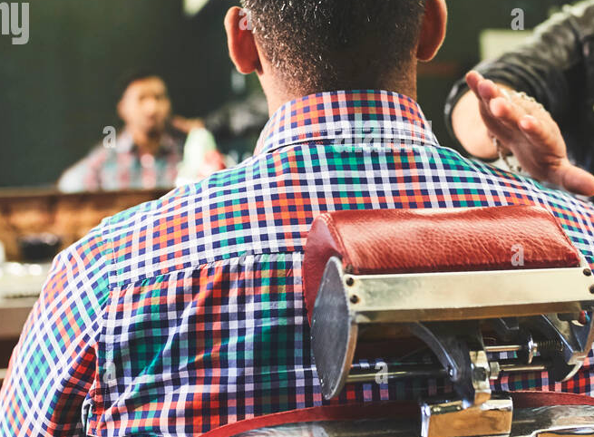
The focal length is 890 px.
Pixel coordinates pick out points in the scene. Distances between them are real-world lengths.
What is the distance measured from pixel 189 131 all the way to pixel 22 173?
75 cm

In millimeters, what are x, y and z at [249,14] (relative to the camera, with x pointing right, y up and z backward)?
(-57, 249, -1091)

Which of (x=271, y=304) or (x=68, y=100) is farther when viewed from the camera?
(x=68, y=100)

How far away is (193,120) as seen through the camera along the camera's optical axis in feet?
13.6

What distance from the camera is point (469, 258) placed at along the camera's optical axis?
0.74 metres

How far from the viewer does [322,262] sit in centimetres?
78

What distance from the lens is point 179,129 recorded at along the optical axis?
161 inches

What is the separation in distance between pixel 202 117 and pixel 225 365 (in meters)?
3.31

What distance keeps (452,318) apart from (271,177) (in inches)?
13.0

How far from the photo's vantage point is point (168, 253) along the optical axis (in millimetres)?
936

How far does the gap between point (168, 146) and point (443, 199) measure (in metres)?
3.16

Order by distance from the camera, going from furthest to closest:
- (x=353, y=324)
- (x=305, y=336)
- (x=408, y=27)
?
(x=408, y=27), (x=305, y=336), (x=353, y=324)

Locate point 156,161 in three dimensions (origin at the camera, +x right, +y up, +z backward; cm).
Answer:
(-62, 26, -405)

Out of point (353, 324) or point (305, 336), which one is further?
point (305, 336)

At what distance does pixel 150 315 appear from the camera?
0.92m

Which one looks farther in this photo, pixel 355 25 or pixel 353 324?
pixel 355 25

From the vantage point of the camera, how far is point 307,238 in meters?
0.82

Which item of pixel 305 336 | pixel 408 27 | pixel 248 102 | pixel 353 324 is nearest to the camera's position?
pixel 353 324

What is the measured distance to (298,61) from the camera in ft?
3.51

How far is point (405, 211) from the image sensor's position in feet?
2.65

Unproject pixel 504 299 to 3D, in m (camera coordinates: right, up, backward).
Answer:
(0.17, -0.07, -0.73)

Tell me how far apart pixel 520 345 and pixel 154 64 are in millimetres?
3540

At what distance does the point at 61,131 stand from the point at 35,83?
245 millimetres
